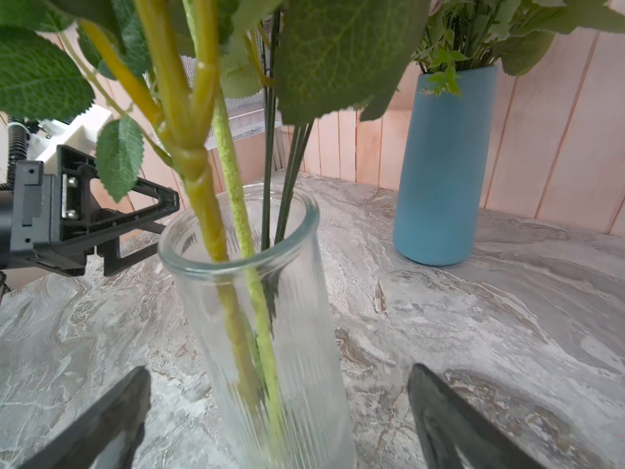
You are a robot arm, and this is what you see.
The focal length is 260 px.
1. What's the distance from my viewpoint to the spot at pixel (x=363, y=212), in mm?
About 524 mm.
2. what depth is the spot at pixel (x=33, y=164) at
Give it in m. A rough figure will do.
About 0.15 m.
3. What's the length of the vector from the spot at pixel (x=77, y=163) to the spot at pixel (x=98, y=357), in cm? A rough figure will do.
About 25 cm.
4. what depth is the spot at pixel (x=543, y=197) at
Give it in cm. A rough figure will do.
About 47 cm.
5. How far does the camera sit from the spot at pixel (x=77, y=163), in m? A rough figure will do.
About 0.15 m.
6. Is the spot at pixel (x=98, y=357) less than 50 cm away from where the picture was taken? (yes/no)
Yes.
